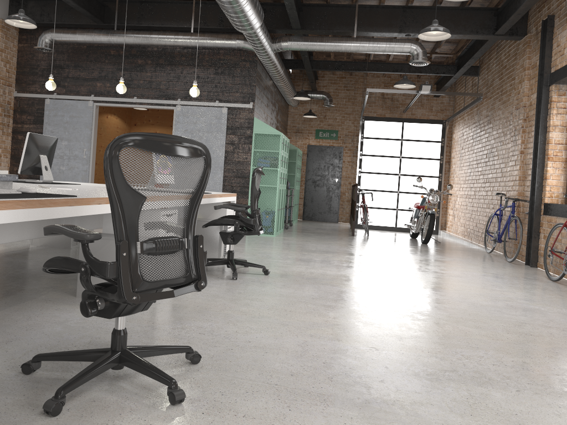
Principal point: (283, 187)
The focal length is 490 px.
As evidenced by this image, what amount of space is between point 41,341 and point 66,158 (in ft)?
23.6

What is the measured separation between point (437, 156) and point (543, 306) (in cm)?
930

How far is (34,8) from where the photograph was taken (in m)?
8.98

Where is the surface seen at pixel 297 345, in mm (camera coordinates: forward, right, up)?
(2813, 78, -903)

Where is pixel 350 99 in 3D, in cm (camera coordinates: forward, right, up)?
(1349, 185, 242)

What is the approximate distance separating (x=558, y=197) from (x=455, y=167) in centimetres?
564

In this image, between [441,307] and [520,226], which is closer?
[441,307]

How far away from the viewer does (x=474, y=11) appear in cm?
804

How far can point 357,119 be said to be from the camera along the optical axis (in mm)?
13471

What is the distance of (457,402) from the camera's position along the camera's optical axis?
217 centimetres

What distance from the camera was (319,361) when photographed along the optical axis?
8.45ft

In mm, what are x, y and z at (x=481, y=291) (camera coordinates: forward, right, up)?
(4841, 1954, -1024)

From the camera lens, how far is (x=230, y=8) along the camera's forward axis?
234 inches

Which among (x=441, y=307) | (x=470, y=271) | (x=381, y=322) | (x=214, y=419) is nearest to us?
(x=214, y=419)

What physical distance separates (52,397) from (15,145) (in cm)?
866

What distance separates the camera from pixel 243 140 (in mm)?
8727

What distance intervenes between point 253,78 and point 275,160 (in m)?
1.51

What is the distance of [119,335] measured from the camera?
216cm

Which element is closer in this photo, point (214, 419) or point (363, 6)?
point (214, 419)

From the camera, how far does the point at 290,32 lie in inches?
333

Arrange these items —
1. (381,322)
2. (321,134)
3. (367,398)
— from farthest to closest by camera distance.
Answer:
(321,134) > (381,322) > (367,398)

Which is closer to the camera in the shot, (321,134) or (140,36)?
(140,36)

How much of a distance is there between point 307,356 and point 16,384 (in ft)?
4.51
